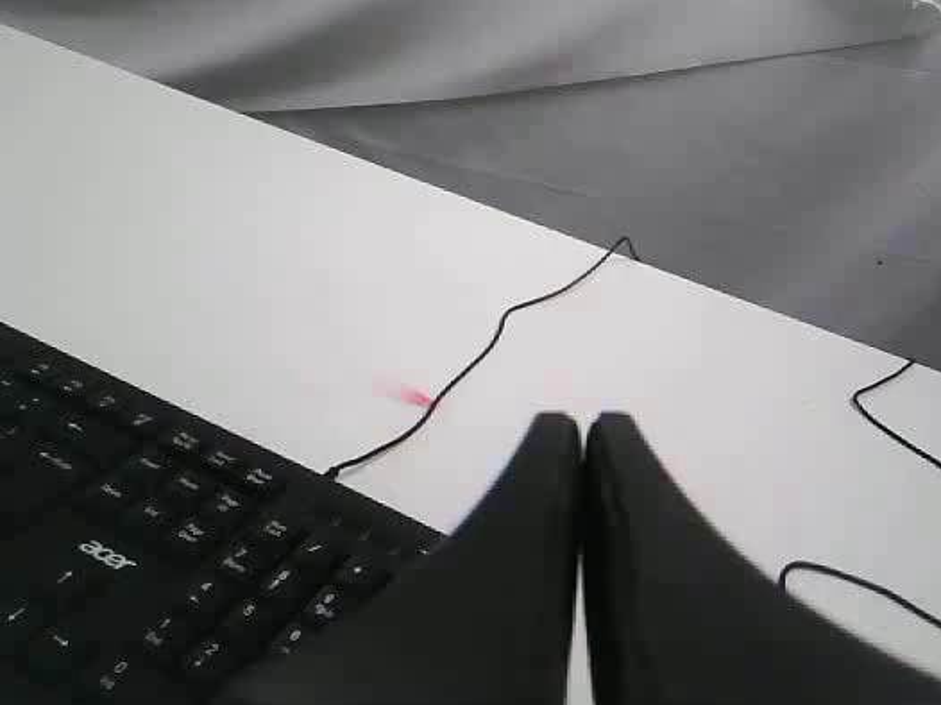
Q: Which way, and how far, should the hand shift sideways to be centered on the keyboard at (176, 553)? Tell me briefly.
A: Estimate: 14.4 cm to the left.
Q: what depth is the keyboard at (176, 553) at
Answer in a sentence.
A: It's 32.5 cm away.
